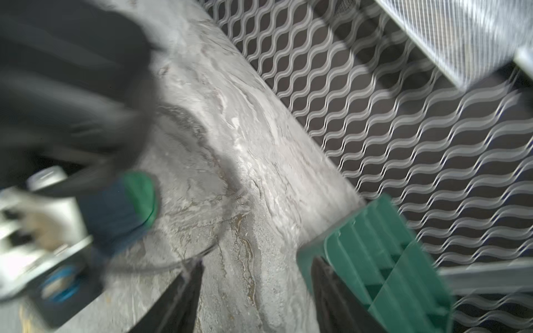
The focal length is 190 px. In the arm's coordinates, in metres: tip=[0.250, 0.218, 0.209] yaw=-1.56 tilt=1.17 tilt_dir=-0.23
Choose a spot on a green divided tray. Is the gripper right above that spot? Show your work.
Green divided tray: pixel (395, 278)
Where the gripper would land: (176, 293)
Offset right in the picture ≈ 0.385 m
Offset up in the picture ≈ 0.028 m
Picture right, in the arm's axes = (cos(yaw), sin(yaw)) = (cos(-1.56), sin(-1.56)) = (0.011, -1.000)
Picture up, in the arm's axes = (-sin(yaw), cos(yaw)) = (1.000, 0.011)
Move = offset right × picture right + offset up × picture up = 0.385 × (0.011, -1.000) + 0.028 × (1.000, 0.011) = (0.032, -0.385) m
Target = tip + move = (0.250, 0.218) + (0.032, -0.385) = (0.282, -0.167) m
Length of the move = √(0.032² + (-0.385)²) = 0.386 m
Lined up (within 0.02 m)? 0.386 ≥ 0.02, so no
